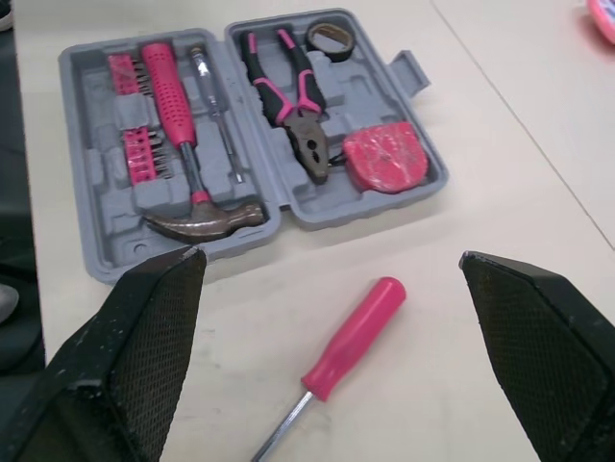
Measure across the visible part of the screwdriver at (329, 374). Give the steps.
Real span ≈ 1.5 cm
Edges: (316, 364), (338, 381)
Apparent span = sqrt((338 - 316)^2 + (381 - 364)^2) = 28 px
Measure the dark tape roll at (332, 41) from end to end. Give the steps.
Real span ≈ 4.3 cm
Edges: (308, 31), (352, 50)
Apparent span = sqrt((352 - 308)^2 + (50 - 31)^2) = 48 px
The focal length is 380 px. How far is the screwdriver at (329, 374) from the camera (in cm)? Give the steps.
Distance = focal length * real span / apparent span = 380 * 1.5 / 28 = 20.4 cm
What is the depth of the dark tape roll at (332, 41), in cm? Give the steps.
Distance = focal length * real span / apparent span = 380 * 4.3 / 48 = 34.0 cm
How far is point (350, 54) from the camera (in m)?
0.325
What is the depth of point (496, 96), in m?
0.336
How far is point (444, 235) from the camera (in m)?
0.270
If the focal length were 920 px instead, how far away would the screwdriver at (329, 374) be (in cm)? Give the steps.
Distance = focal length * real span / apparent span = 920 * 1.5 / 28 = 49.3 cm
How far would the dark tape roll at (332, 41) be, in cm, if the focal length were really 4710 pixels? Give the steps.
Distance = focal length * real span / apparent span = 4710 * 4.3 / 48 = 421.9 cm
